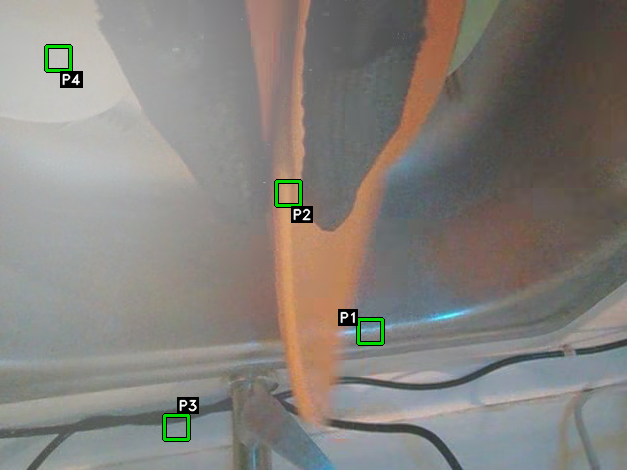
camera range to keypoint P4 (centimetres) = 25
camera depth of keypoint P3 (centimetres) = 33
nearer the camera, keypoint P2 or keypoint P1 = keypoint P2
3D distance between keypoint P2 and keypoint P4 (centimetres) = 25
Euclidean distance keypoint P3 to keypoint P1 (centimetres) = 19
